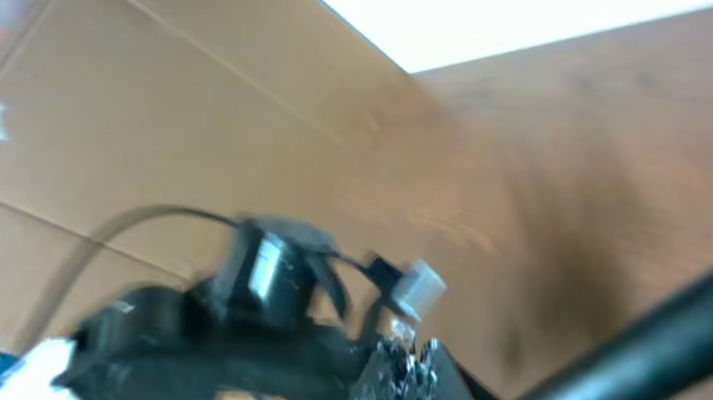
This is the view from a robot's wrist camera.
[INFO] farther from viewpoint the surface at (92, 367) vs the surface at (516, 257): surface at (516, 257)
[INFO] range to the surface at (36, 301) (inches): 33.1
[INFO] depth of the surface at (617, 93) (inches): 22.3
